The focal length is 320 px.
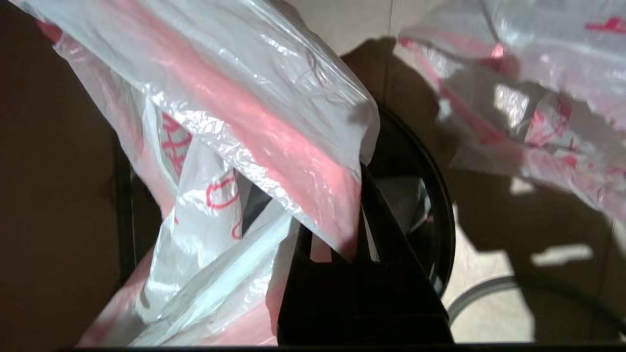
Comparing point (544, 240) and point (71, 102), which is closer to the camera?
point (544, 240)

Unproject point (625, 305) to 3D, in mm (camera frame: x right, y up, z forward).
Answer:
(400, -163, 396)

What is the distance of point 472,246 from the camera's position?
0.463 m

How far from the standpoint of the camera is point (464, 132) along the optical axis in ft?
1.312

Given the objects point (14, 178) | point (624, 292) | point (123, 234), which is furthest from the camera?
point (123, 234)

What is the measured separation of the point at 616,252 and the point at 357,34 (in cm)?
45.8

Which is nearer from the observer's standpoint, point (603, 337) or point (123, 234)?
point (603, 337)

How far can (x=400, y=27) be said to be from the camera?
1.503 ft

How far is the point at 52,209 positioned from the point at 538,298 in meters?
0.904

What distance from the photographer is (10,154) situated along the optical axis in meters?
0.588

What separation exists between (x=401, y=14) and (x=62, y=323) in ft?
3.033

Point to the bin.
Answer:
(423, 196)

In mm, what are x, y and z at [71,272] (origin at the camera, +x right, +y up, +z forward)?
(-548, -213, 702)

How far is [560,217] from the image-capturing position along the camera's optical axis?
0.414 metres

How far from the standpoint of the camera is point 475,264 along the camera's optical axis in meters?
0.464

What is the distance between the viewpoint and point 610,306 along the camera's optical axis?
0.402 metres

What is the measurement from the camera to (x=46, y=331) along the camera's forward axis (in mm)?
670

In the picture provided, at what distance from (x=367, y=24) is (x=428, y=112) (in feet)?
0.546
